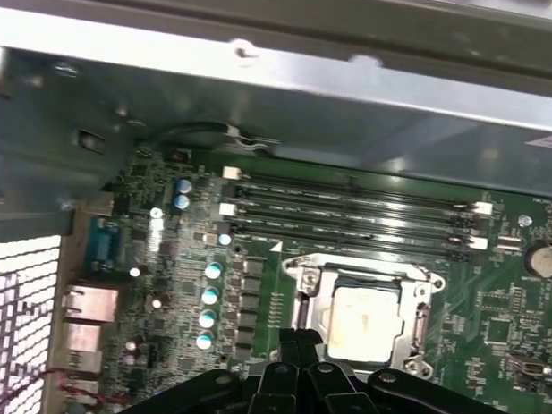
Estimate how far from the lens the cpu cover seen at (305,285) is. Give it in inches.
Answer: 8.3 in
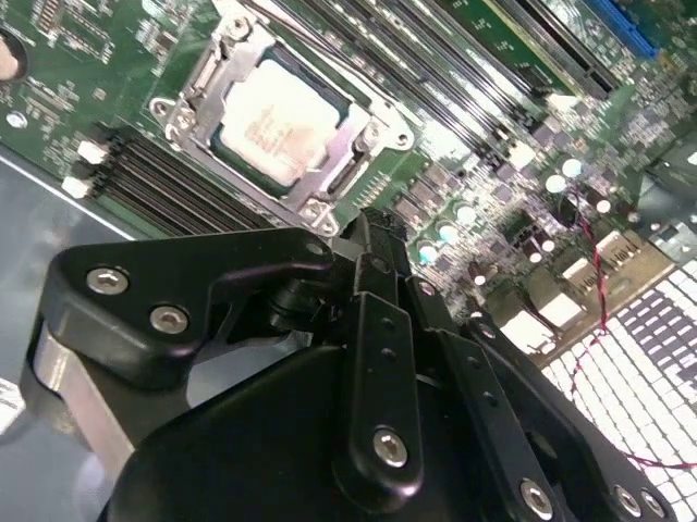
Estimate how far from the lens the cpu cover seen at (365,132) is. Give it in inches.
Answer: 7.4 in
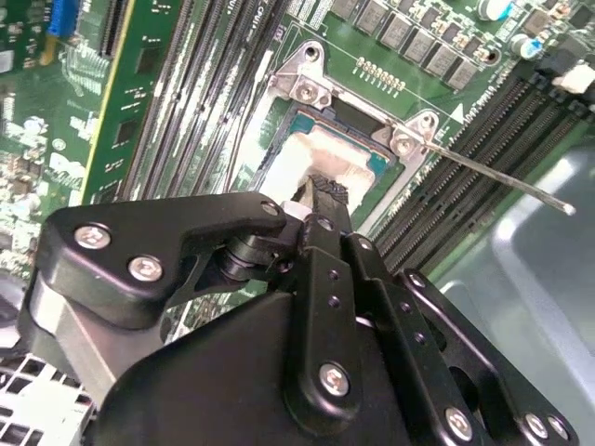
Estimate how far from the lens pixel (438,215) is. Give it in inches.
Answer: 7.1 in
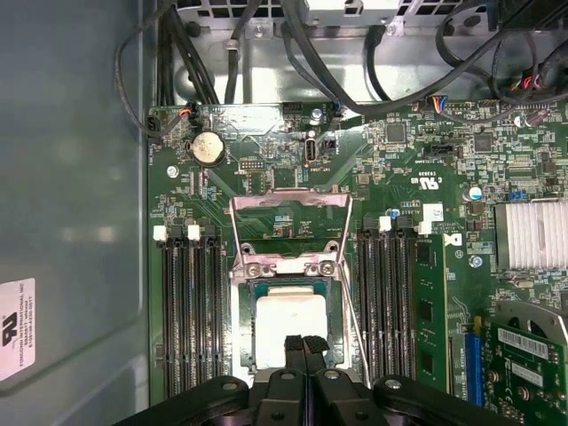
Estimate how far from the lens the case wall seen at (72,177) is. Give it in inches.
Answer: 5.9 in
